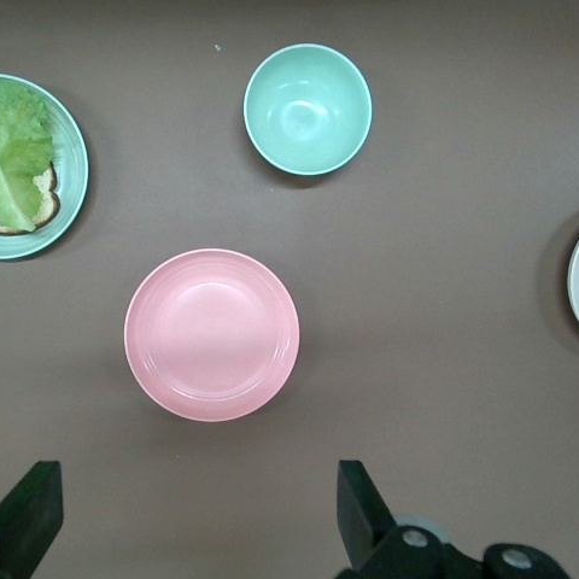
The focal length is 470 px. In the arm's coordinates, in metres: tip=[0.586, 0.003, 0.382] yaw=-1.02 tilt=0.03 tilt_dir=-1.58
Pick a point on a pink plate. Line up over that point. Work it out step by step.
Pink plate: at (211, 325)
Where the gripper would land: (214, 314)
Error right in the image: about -0.003 m
Error up in the image: about -0.013 m
Image right, in the arm's axes = (cos(yaw), sin(yaw)) = (cos(-1.02), sin(-1.02)) = (0.523, -0.852)
Image up, in the arm's axes = (-sin(yaw), cos(yaw)) = (0.852, 0.523)
Move = error right * image right + error up * image up = -0.003 * (0.523, -0.852) + (-0.013) * (0.852, 0.523) = (-0.013, -0.004) m
Target = tip + move = (0.586, 0.003) + (-0.013, -0.004) = (0.573, -0.001) m
Length of the move = sqrt((-0.013)^2 + (-0.004)^2) = 0.014 m
Already lined up (within 0.02 m)? 0.014 < 0.02, so yes
